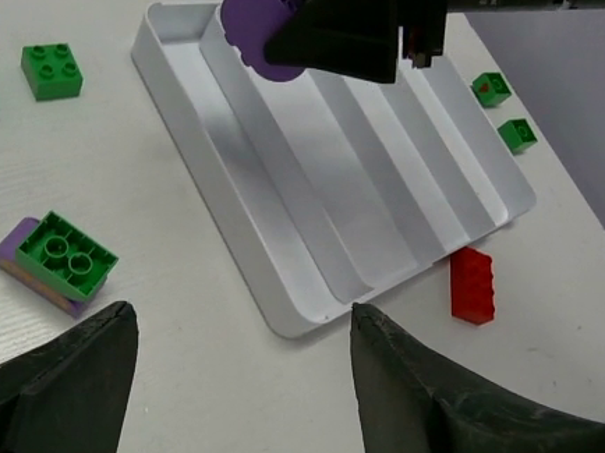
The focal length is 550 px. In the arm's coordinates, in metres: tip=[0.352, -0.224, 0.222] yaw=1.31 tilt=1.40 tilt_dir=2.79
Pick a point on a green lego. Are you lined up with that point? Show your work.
Green lego: at (50, 67)
Spot straight below the gripper: (90, 435)
Offset right in the picture ≈ -0.067 m
Offset up in the picture ≈ 0.231 m
Picture right, in the arm's axes = (cos(yaw), sin(yaw)) = (cos(1.31), sin(1.31)) = (0.258, 0.966)
Picture up, in the arm's axes = (-sin(yaw), cos(yaw)) = (-0.966, 0.258)
Move = offset right * picture right + offset up * picture up = -0.067 * (0.258, 0.966) + 0.231 * (-0.966, 0.258) = (-0.240, -0.005) m
Target = tip + move = (0.352, -0.224) + (-0.240, -0.005) = (0.112, -0.229) m
Length of the move = sqrt((-0.240)^2 + (-0.005)^2) = 0.240 m
Lined up (within 0.02 m)? 0.240 >= 0.02, so no
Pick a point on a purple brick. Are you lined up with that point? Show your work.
Purple brick: at (3, 254)
Spot straight below the gripper: (90, 435)
Offset right in the picture ≈ -0.067 m
Offset up in the picture ≈ 0.092 m
Picture right, in the arm's axes = (cos(yaw), sin(yaw)) = (cos(1.31), sin(1.31)) = (0.258, 0.966)
Picture up, in the arm's axes = (-sin(yaw), cos(yaw)) = (-0.966, 0.258)
Move = offset right * picture right + offset up * picture up = -0.067 * (0.258, 0.966) + 0.092 * (-0.966, 0.258) = (-0.106, -0.041) m
Target = tip + move = (0.352, -0.224) + (-0.106, -0.041) = (0.246, -0.265) m
Length of the move = sqrt((-0.106)^2 + (-0.041)^2) = 0.114 m
Lined up (within 0.02 m)? 0.114 >= 0.02, so no
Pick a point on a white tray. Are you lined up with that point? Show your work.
White tray: at (342, 184)
Spot straight below the gripper: (90, 435)
Offset right in the picture ≈ 0.180 m
Offset up in the picture ≈ 0.222 m
Picture right, in the arm's axes = (cos(yaw), sin(yaw)) = (cos(1.31), sin(1.31)) = (0.258, 0.966)
Picture up, in the arm's axes = (-sin(yaw), cos(yaw)) = (-0.966, 0.258)
Move = offset right * picture right + offset up * picture up = 0.180 * (0.258, 0.966) + 0.222 * (-0.966, 0.258) = (-0.168, 0.231) m
Target = tip + move = (0.352, -0.224) + (-0.168, 0.231) = (0.184, 0.007) m
Length of the move = sqrt((-0.168)^2 + 0.231^2) = 0.286 m
Lined up (within 0.02 m)? 0.286 >= 0.02, so no
